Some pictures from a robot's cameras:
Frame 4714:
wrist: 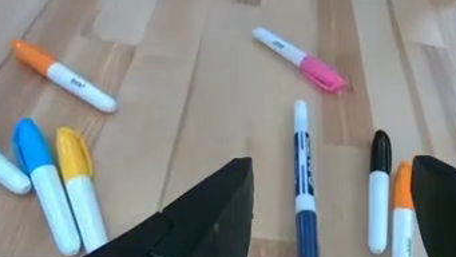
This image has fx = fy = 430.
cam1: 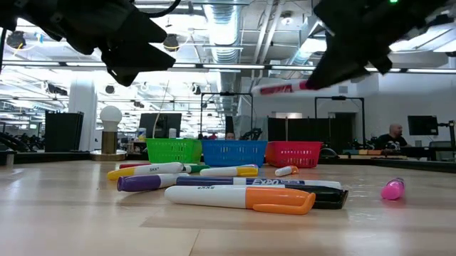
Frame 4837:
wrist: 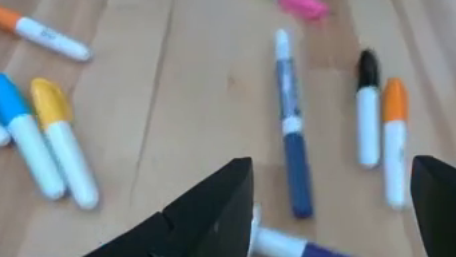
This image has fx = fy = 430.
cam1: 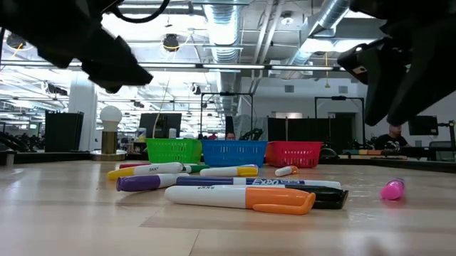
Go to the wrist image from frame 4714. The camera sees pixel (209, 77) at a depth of 317 mm.
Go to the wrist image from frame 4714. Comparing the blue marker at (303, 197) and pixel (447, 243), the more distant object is the blue marker at (303, 197).
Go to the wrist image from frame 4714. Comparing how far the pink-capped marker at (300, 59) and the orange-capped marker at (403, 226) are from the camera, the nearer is the orange-capped marker.
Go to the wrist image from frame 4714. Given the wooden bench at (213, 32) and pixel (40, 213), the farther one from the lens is the wooden bench at (213, 32).
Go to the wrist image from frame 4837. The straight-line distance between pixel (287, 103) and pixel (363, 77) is 54 mm.
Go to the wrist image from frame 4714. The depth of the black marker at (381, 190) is 249 mm.
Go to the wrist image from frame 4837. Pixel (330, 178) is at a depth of 224 mm.
